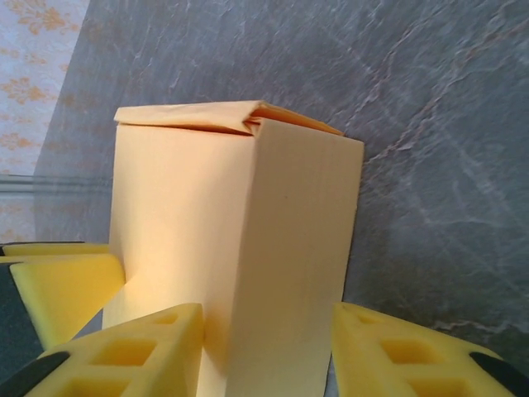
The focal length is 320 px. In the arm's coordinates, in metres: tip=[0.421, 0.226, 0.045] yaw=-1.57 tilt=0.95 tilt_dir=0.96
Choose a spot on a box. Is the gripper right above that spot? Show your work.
Box: pixel (207, 215)
Where the gripper would land: (269, 317)
Offset right in the image ≈ -0.012 m
Offset up in the image ≈ 0.030 m
Image right, in the arm's axes = (cos(yaw), sin(yaw)) = (cos(-1.57), sin(-1.57)) = (0.001, -1.000)
Image up, in the arm's axes = (-sin(yaw), cos(yaw)) = (1.000, 0.001)
Move = offset right · image right + offset up · image up = -0.012 · (0.001, -1.000) + 0.030 · (1.000, 0.001) = (0.030, 0.012) m
Target = tip + move = (0.421, 0.226) + (0.030, 0.012) = (0.451, 0.238) m
Distance to move = √(0.030² + 0.012²) = 0.032 m
Lined up (within 0.02 m)? 0.032 ≥ 0.02, so no
